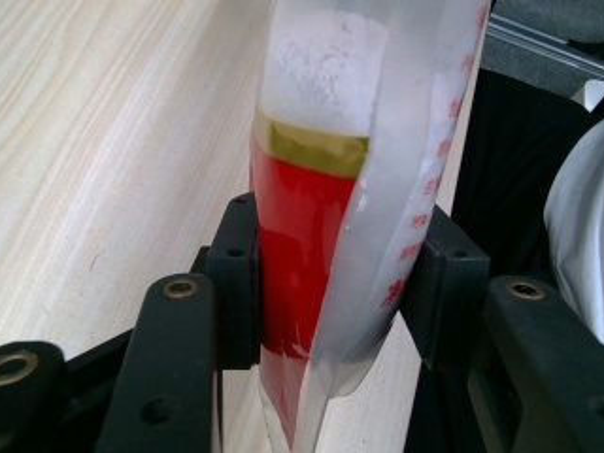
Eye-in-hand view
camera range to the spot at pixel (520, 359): 6.1 centimeters
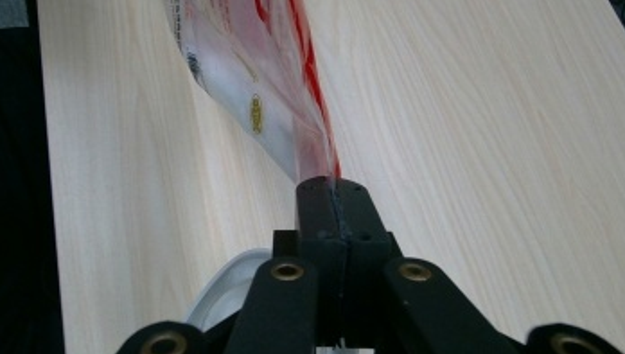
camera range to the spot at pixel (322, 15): 36.6 centimeters
